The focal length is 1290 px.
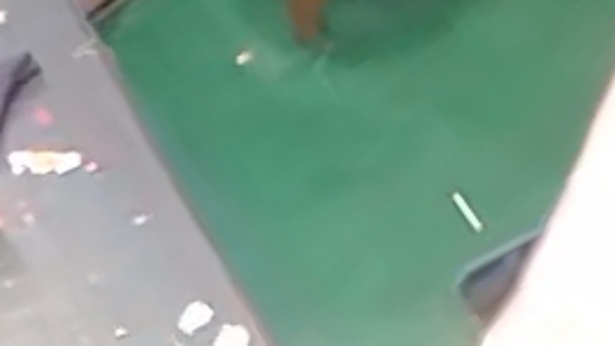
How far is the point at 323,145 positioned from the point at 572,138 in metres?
0.376

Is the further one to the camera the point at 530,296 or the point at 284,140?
the point at 284,140

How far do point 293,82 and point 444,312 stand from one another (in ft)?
1.225

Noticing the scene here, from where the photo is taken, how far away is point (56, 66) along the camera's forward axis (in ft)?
2.260

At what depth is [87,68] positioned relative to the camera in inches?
27.24

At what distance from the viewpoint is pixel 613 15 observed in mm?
1739

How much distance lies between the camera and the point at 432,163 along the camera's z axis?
1.690m

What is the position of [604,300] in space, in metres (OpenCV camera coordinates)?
(0.093, 0.040, 0.403)

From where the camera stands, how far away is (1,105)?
26.22 inches

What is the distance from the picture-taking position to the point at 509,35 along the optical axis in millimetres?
1703

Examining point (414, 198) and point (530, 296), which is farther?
point (414, 198)

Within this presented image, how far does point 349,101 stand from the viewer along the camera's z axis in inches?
64.50

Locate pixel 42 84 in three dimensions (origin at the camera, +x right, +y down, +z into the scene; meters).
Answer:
(-0.138, -0.046, 0.681)

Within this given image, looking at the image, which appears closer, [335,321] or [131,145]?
[131,145]

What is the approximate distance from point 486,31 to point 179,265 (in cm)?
113.9

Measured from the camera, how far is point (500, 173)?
5.693 ft

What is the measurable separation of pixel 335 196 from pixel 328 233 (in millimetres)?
49

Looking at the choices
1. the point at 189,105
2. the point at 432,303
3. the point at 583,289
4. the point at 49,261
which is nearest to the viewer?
the point at 583,289

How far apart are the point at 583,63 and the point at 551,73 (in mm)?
51

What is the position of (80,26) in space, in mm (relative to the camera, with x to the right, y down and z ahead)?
(-125, -80, 716)

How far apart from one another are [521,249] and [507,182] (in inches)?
18.22

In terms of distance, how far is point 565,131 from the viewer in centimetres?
176.8

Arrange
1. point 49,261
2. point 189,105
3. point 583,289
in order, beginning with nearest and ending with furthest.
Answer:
1. point 583,289
2. point 49,261
3. point 189,105
